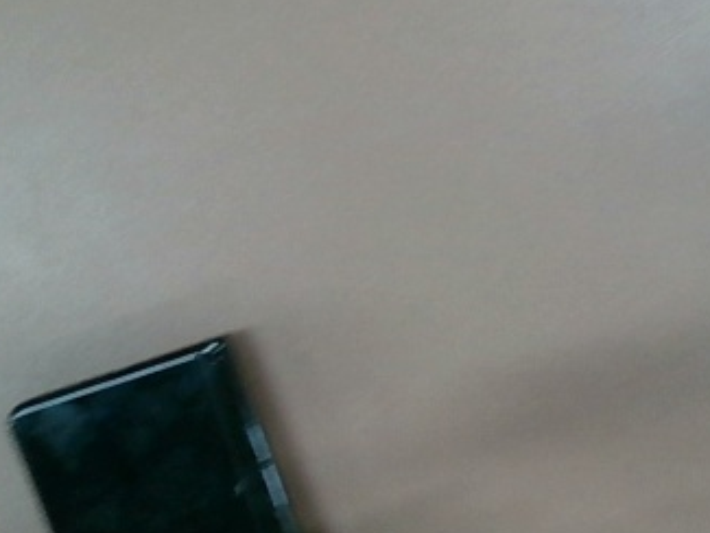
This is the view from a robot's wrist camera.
What is the distance between the camera and the spot at (129, 217)? Measure in centimetres.

Roughly 26.2cm.

What is the distance between the camera and the spot at (538, 202)? Measure in centimetres.

Roughly 24.9cm.

What is the distance between the camera and the spot at (114, 324)? Measure in centimetres.

Roughly 26.6cm.

What is the distance between the camera and the spot at (16, 112)? Measure in centimetres.

Roughly 26.1cm.

What is the distance between the camera and the spot at (31, 405)? Measure in centimetres.

Roughly 26.3cm.

